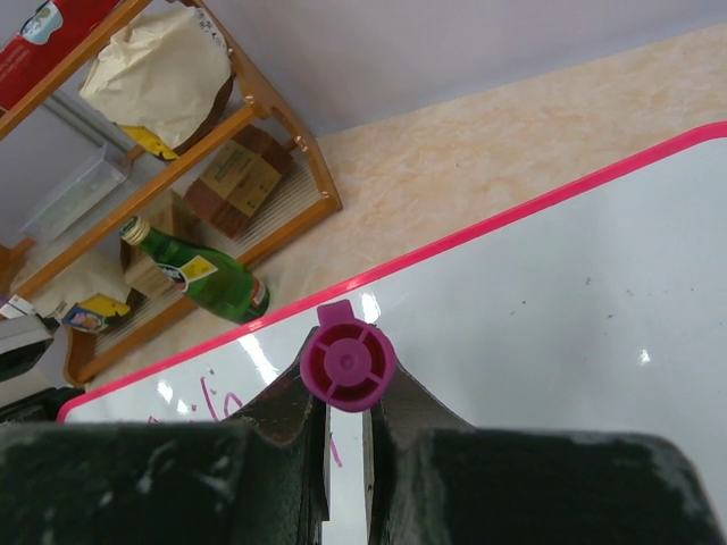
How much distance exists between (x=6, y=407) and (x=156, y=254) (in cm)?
19.7

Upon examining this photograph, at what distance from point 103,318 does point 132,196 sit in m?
0.23

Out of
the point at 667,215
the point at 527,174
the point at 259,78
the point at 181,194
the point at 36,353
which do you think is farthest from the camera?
the point at 181,194

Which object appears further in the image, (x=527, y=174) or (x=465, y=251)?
(x=527, y=174)

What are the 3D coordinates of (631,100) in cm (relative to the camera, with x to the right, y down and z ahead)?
(26.5, -17.4, 43.6)

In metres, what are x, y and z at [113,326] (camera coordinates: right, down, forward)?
(-0.390, 0.078, 0.687)

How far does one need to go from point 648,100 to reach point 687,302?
13.53 inches

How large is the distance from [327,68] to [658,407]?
0.56 metres

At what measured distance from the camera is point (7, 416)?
0.29 metres

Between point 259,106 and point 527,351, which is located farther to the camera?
point 259,106

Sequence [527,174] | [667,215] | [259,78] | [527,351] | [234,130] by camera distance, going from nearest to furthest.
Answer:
[667,215], [527,351], [527,174], [234,130], [259,78]

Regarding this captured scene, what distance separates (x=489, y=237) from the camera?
0.634 feet

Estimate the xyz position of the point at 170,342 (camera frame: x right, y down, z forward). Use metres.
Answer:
(-0.273, 0.094, 0.629)

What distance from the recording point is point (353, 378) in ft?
0.28

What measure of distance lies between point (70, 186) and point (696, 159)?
2.149 feet

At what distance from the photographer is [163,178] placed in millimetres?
518

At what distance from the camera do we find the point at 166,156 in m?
0.52

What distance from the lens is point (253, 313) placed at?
21.52 inches

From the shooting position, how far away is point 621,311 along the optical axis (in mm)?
182

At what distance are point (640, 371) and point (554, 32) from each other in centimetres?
44.9

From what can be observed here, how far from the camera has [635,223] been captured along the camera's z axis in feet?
0.58

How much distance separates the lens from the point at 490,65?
21.31 inches

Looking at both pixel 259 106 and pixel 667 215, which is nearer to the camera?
pixel 667 215
